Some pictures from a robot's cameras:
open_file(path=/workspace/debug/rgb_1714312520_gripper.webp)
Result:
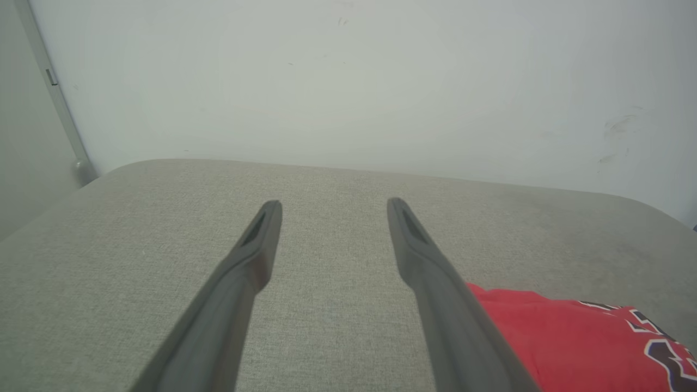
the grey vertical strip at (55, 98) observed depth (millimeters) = 609
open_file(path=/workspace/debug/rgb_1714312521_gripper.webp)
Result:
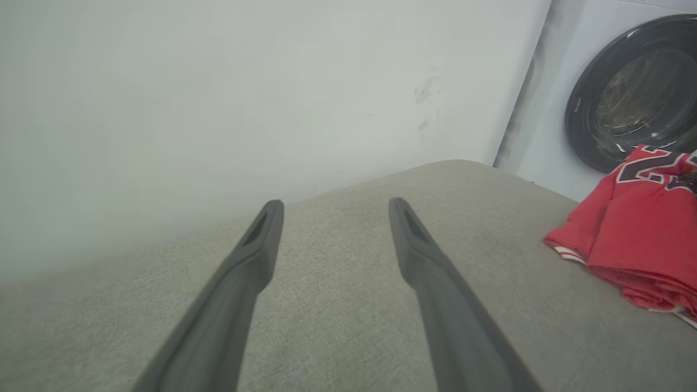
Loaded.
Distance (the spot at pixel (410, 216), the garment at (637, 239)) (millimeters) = 322
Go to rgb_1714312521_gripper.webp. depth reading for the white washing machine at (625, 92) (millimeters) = 841
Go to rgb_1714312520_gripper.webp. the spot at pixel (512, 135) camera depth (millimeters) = 677
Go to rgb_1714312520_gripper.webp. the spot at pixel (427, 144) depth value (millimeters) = 683
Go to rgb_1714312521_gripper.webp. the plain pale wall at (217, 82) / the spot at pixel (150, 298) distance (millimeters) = 318
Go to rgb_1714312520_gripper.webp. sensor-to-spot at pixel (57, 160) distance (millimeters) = 636
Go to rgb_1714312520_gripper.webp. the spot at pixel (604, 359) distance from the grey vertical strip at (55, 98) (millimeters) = 1047
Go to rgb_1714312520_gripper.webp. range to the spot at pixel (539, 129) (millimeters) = 669
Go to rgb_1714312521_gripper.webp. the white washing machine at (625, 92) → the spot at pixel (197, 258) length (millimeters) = 1279
